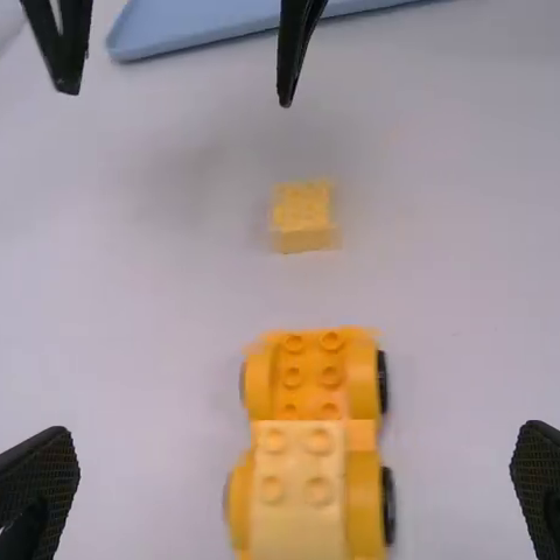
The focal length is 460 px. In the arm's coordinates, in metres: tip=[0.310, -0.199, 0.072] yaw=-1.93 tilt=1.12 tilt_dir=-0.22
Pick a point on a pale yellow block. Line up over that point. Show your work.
Pale yellow block: at (296, 496)
Where the gripper would land: (359, 512)
Gap right in the picture ~ -0.019 m
Gap up in the picture ~ 0.005 m
Picture right, in the arm's axes = (cos(yaw), sin(yaw)) = (cos(-1.93), sin(-1.93)) = (-0.352, -0.936)
Picture up, in the arm's axes = (-sin(yaw), cos(yaw)) = (0.936, -0.352)
Move = gap right * picture right + gap up * picture up = -0.019 * (-0.352, -0.936) + 0.005 * (0.936, -0.352) = (0.011, 0.016) m
Target = tip + move = (0.310, -0.199) + (0.011, 0.016) = (0.321, -0.183) m
Length of the move = sqrt(0.011**2 + 0.016**2) = 0.019 m
Already lined up (within 0.02 m)? 0.019 < 0.02, so yes
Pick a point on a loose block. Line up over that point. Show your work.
Loose block: at (305, 217)
Where the gripper would land: (359, 512)
Gap right in the picture ~ -0.017 m
Gap up in the picture ~ 0.148 m
Picture right, in the arm's axes = (cos(yaw), sin(yaw)) = (cos(-1.93), sin(-1.93)) = (-0.352, -0.936)
Picture up, in the arm's axes = (-sin(yaw), cos(yaw)) = (0.936, -0.352)
Move = gap right * picture right + gap up * picture up = -0.017 * (-0.352, -0.936) + 0.148 * (0.936, -0.352) = (0.145, -0.036) m
Target = tip + move = (0.310, -0.199) + (0.145, -0.036) = (0.455, -0.235) m
Length of the move = sqrt(0.145**2 + (-0.036)**2) = 0.149 m
Already lined up (within 0.02 m)? 0.149 >= 0.02, so no
